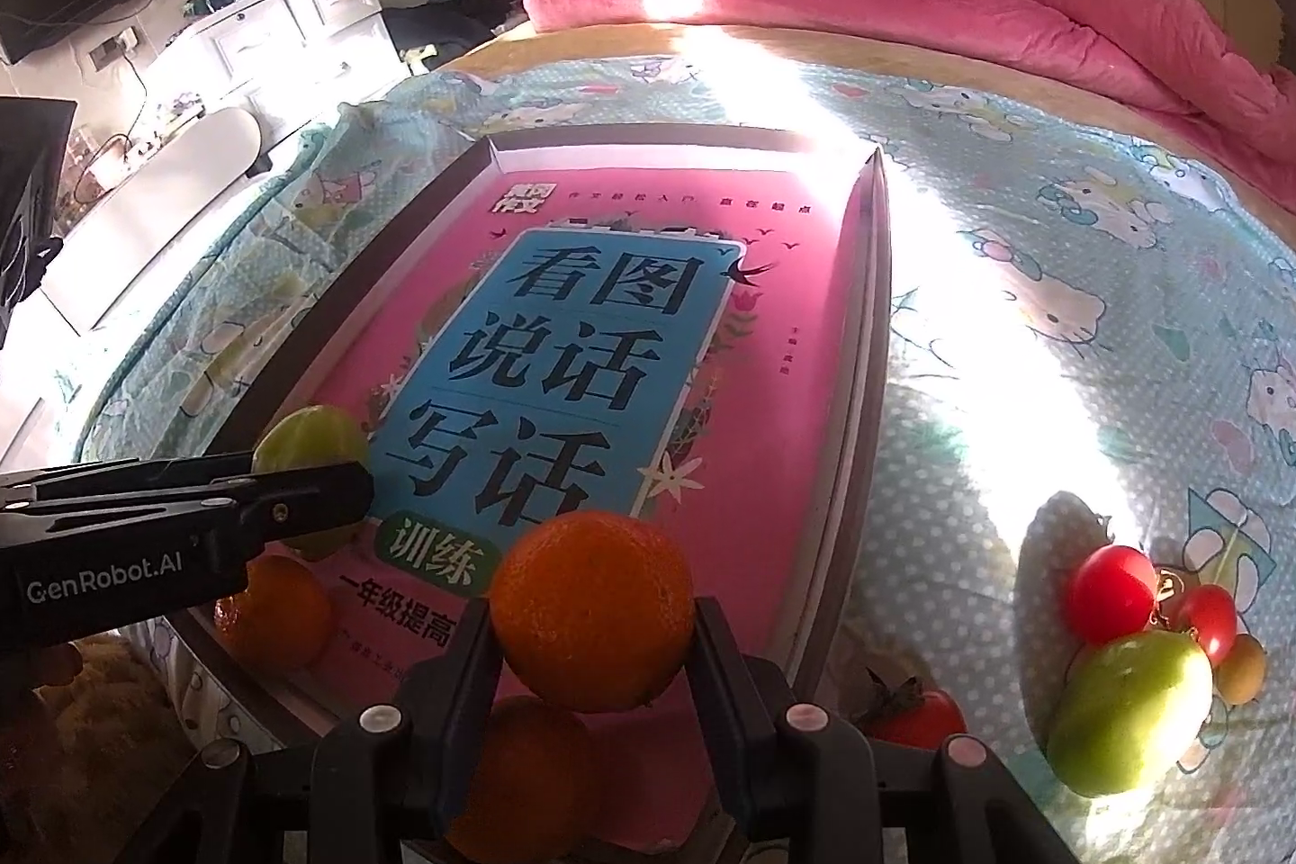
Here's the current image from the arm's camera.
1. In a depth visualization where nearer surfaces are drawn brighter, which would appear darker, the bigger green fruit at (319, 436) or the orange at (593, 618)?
the bigger green fruit
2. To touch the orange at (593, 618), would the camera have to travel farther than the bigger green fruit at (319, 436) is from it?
no
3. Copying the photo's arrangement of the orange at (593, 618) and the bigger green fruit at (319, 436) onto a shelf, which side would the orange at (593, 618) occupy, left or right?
right
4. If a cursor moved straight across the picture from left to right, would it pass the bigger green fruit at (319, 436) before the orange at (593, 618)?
yes
